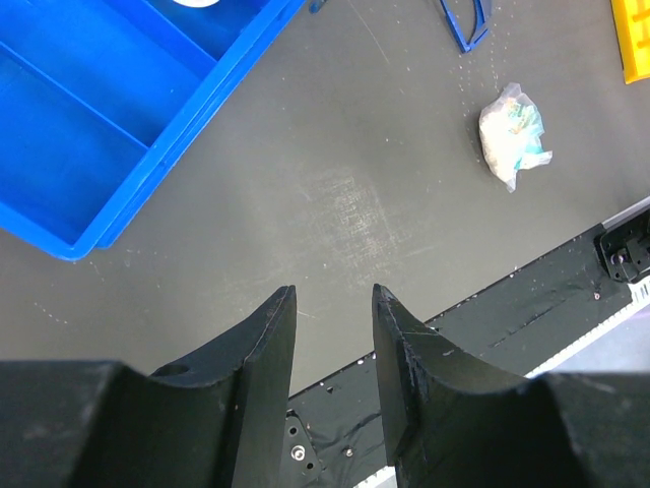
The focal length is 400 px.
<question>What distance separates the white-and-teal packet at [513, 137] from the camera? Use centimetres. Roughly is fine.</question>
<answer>40 cm</answer>
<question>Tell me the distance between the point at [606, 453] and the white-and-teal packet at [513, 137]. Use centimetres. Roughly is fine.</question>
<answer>43 cm</answer>
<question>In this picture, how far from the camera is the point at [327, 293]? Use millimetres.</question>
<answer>390 mm</answer>
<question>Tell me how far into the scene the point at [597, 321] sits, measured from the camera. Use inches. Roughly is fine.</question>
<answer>19 in</answer>
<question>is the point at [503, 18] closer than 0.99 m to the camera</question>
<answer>yes</answer>
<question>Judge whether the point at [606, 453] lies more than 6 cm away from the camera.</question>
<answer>no</answer>
